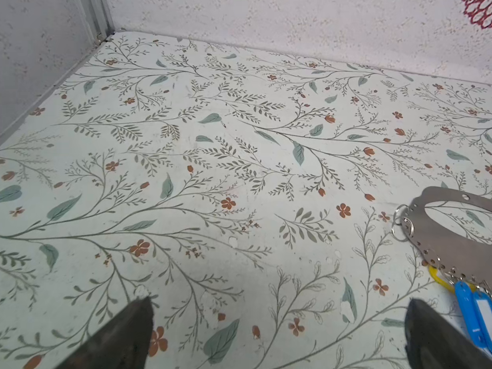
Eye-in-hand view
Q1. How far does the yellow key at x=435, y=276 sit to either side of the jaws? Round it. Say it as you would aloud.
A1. right by sixteen centimetres

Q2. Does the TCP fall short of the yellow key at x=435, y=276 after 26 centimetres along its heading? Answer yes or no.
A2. no

